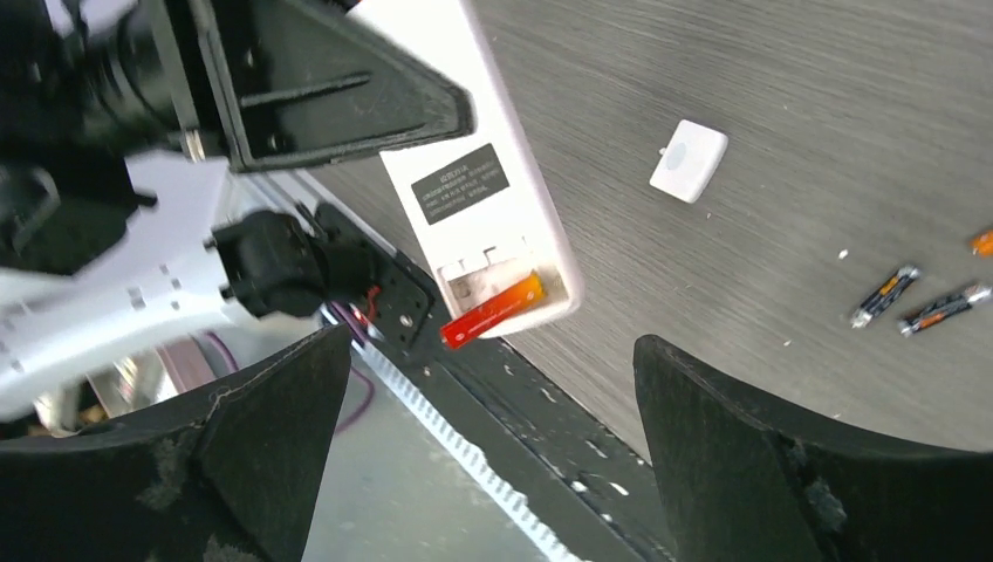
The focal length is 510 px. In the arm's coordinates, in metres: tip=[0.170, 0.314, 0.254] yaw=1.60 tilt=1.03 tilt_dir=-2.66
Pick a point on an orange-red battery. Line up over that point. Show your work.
Orange-red battery: at (526, 293)
Where the gripper would land: (703, 309)
Error right in the picture ≈ -0.011 m
Error up in the picture ≈ 0.013 m
Picture right, in the arm's axes = (cos(yaw), sin(yaw)) = (cos(1.60), sin(1.60)) = (-0.029, 1.000)
Picture up, in the arm's axes = (-sin(yaw), cos(yaw)) = (-1.000, -0.029)
Move = error right * picture right + error up * picture up = -0.011 * (-0.029, 1.000) + 0.013 * (-1.000, -0.029) = (-0.013, -0.011) m
Target = tip + move = (0.170, 0.314) + (-0.013, -0.011) = (0.157, 0.303) m
Length of the move = sqrt((-0.013)^2 + (-0.011)^2) = 0.017 m
Lined up already (within 0.02 m)? 0.017 < 0.02, so yes
